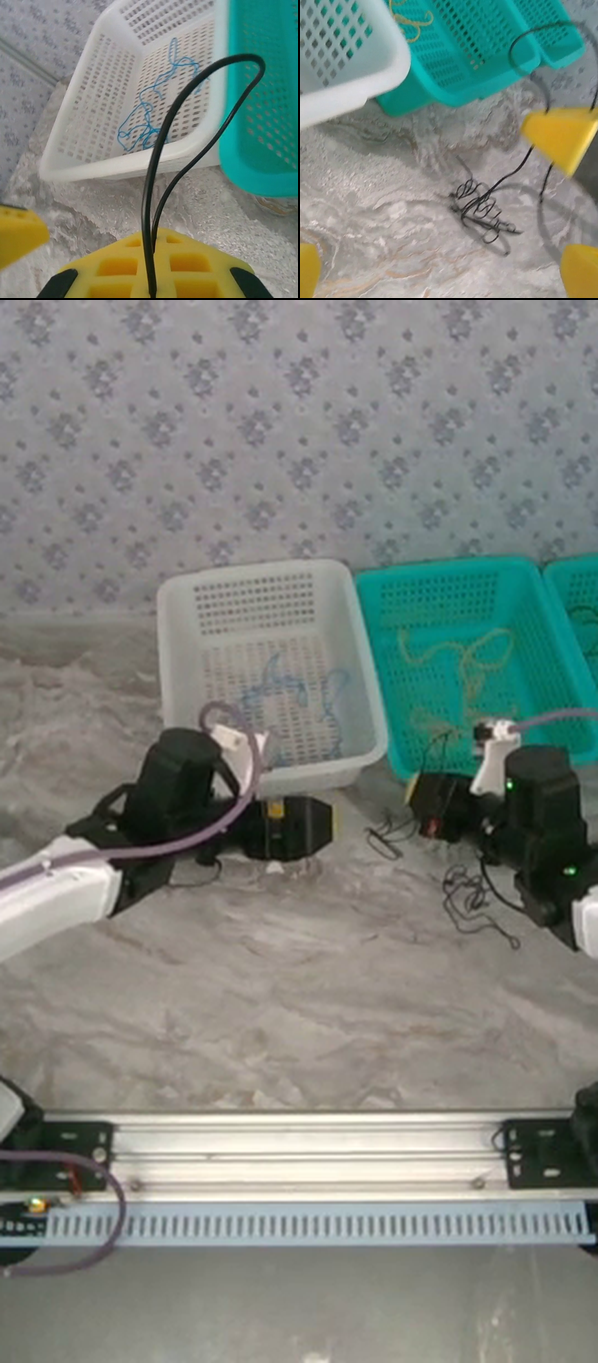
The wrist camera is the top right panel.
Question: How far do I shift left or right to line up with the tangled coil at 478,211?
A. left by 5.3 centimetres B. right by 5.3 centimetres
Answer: B

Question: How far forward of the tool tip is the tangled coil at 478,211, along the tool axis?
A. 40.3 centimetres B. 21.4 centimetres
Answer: B

